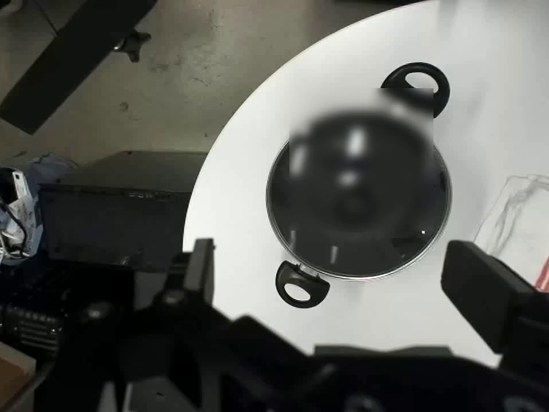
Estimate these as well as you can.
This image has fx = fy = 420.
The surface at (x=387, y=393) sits 8.5 centimeters from the camera.
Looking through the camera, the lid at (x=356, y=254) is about 64.2 centimeters away.
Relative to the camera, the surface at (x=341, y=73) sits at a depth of 65.5 centimeters.
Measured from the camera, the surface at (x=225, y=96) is 154.4 centimeters away.
